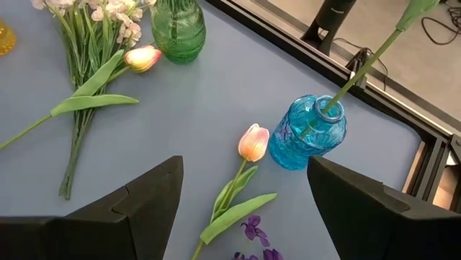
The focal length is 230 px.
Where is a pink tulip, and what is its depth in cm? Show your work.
Position in the image: (255, 138)
Edges: (246, 159), (261, 128)
Size in the image = sqrt((261 - 246)**2 + (159 - 128)**2) = 34 px
Real size ~ 4.3 cm
Distance = focal length * real size / size in the image = 230 * 4.3 / 34 = 29.1 cm
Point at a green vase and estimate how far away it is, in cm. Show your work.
Position in the image: (178, 22)
Edges: (153, 31), (205, 31)
Size in the image = 205 - 153 = 52 px
Real size ~ 6.9 cm
Distance = focal length * real size / size in the image = 230 * 6.9 / 52 = 30.5 cm
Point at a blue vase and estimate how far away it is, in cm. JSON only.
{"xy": [292, 147], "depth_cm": 25.6}
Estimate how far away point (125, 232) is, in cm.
5.7
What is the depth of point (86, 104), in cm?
29.1
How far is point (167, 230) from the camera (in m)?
0.086
